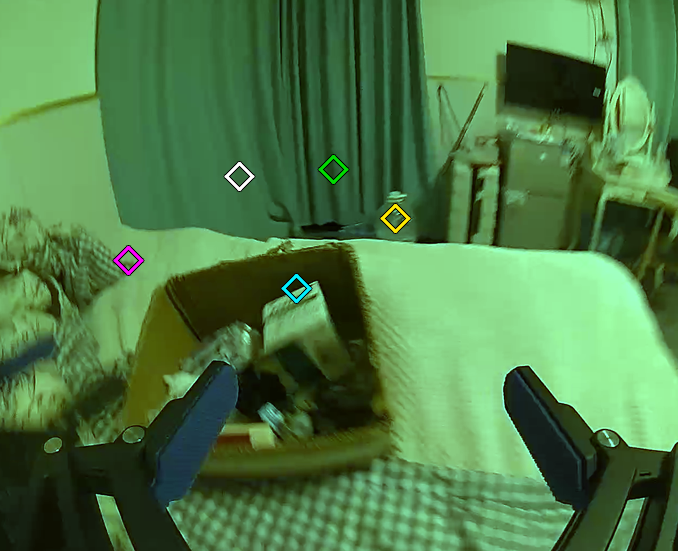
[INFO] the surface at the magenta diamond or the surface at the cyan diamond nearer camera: The surface at the cyan diamond
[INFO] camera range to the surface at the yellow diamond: 1.72 metres
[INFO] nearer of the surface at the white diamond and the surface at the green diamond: The surface at the white diamond
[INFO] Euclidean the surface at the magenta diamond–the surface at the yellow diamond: 1.34 metres
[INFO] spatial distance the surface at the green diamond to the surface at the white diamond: 0.83 metres
